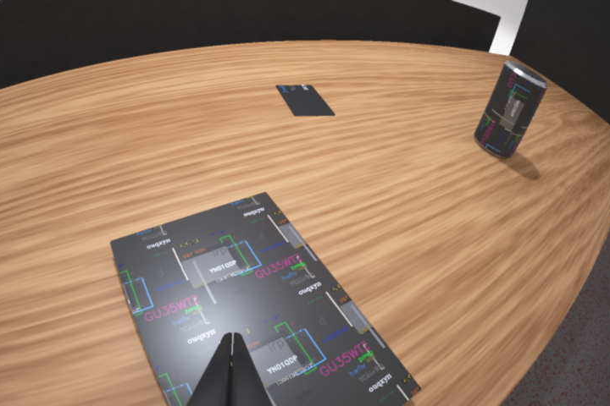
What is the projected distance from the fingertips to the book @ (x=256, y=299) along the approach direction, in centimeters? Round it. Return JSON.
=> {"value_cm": 3}
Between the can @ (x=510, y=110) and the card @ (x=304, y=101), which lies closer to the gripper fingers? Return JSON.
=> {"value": "card"}
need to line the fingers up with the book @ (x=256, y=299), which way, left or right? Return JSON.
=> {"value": "right"}
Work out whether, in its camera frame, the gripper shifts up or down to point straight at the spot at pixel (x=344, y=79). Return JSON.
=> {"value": "up"}
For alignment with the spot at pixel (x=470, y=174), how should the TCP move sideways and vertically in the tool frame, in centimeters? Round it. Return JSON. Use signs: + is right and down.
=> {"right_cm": 26, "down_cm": -4}
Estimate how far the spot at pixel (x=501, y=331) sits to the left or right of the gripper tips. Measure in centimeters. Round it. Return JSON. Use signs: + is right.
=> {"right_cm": 20}
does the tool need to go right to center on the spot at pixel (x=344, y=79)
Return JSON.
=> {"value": true}
